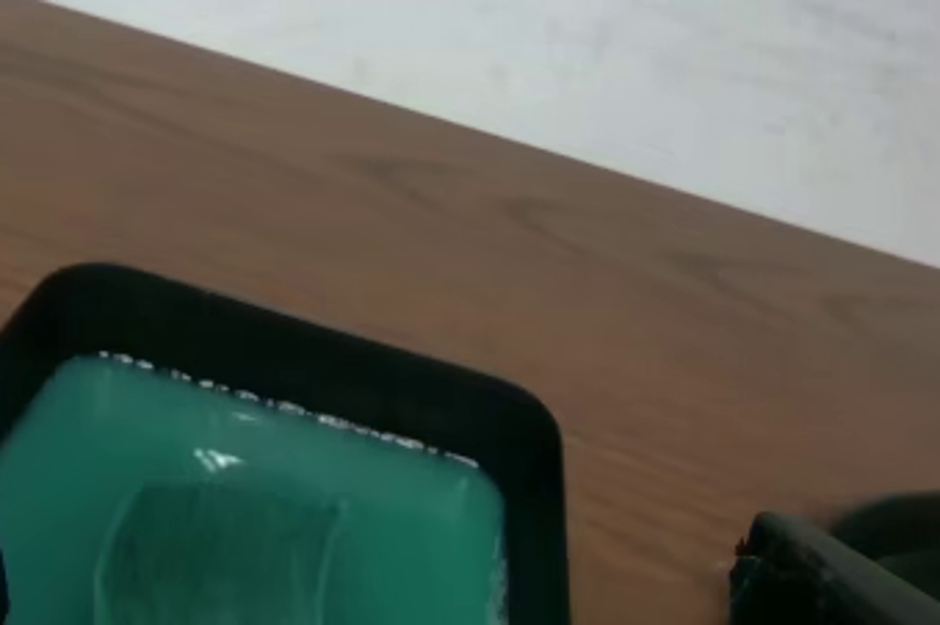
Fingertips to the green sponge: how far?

about 180mm

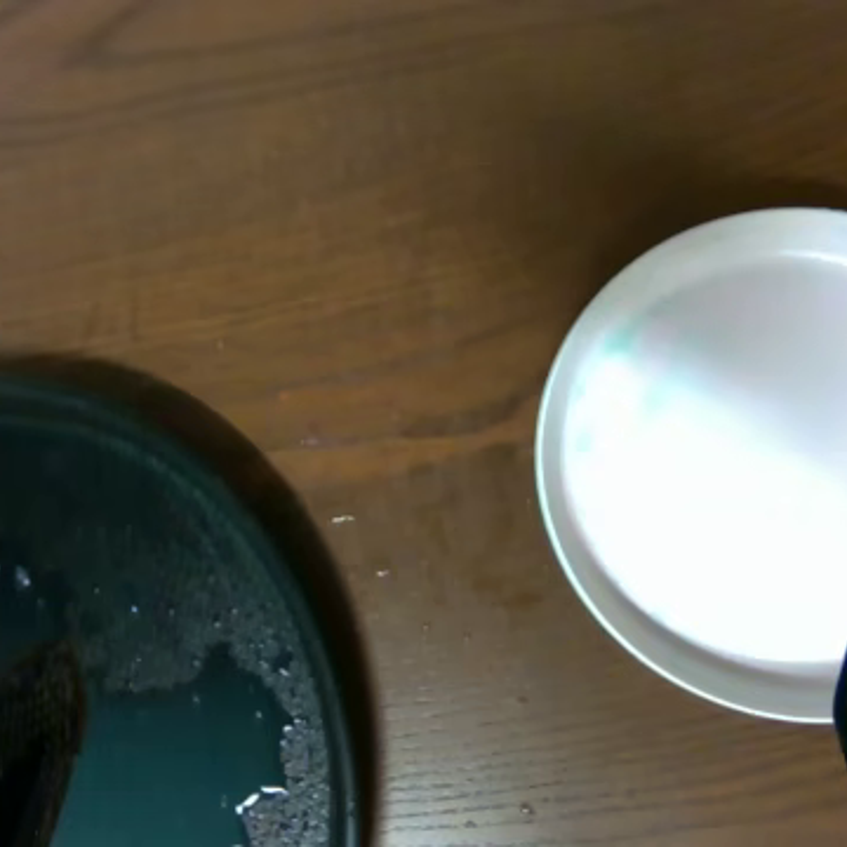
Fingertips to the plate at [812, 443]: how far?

about 252mm

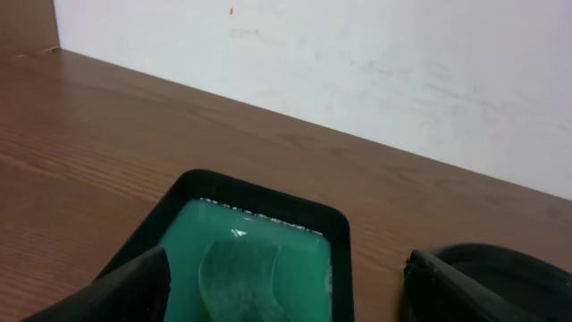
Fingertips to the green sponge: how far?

about 177mm

